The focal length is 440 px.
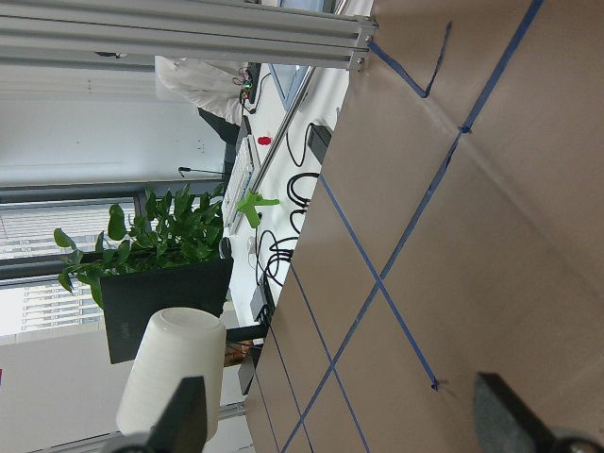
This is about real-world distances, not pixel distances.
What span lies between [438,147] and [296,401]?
2.271 feet

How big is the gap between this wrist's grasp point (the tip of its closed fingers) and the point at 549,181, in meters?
0.302

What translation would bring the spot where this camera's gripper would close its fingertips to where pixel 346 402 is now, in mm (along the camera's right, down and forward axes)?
(61, 241, 585)

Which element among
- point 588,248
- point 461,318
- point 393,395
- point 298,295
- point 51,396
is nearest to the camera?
point 588,248

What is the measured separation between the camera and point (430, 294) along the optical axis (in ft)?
1.708

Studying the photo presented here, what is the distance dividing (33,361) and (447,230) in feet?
8.716

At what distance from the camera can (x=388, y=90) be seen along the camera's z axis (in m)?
0.561

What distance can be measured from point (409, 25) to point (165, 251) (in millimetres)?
2813

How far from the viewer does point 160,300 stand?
1128 millimetres

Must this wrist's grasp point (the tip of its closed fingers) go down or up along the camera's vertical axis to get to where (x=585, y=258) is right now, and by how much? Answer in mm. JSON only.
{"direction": "up", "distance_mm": 33}

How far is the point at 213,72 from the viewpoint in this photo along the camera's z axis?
5.290 feet

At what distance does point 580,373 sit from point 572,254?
98mm

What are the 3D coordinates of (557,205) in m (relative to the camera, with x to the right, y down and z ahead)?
(0.211, -0.018, 0.365)

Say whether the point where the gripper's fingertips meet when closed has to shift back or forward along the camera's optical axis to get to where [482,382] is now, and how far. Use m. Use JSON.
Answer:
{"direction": "back", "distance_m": 0.023}

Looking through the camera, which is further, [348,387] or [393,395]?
[348,387]

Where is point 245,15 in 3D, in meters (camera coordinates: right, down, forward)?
(-0.066, -0.240, 0.498)

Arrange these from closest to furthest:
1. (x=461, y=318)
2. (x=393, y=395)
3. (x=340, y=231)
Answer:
(x=461, y=318), (x=393, y=395), (x=340, y=231)

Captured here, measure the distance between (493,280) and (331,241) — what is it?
0.342m

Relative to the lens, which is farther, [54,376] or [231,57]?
[54,376]

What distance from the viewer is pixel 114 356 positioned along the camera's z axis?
129.0 cm

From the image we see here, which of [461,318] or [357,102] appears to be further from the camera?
[357,102]

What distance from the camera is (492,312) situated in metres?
0.438

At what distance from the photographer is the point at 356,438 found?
2.384 feet

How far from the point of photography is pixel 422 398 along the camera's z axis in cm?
55.4

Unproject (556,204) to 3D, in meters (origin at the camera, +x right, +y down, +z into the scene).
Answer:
(0.210, -0.019, 0.365)

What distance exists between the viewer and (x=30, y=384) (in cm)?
232.3

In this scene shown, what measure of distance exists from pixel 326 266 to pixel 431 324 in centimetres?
27.7
